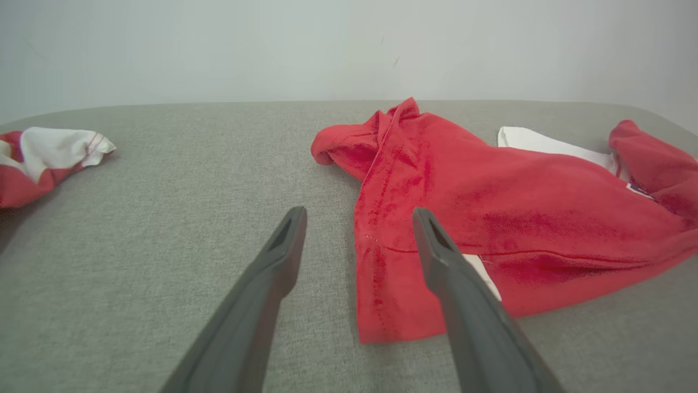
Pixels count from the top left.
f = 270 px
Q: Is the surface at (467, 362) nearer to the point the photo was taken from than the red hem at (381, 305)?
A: yes
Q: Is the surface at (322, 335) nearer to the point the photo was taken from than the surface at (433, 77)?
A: yes
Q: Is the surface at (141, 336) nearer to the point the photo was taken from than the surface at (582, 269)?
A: yes
